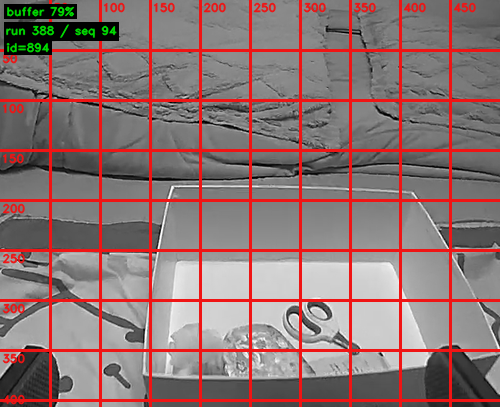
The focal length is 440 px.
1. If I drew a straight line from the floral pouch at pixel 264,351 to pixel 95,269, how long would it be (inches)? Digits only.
9.5
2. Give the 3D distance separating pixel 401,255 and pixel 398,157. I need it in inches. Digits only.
15.0
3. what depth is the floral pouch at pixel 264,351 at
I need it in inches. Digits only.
17.0
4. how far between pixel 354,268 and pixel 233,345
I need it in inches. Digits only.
9.2
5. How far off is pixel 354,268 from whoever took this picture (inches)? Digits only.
23.1
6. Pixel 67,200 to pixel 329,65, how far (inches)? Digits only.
27.0
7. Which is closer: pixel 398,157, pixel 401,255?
pixel 401,255
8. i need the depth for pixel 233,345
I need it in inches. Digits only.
16.6
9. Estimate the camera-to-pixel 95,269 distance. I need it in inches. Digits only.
20.9
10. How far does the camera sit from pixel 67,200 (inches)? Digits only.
27.6
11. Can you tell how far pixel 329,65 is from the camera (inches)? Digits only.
40.6
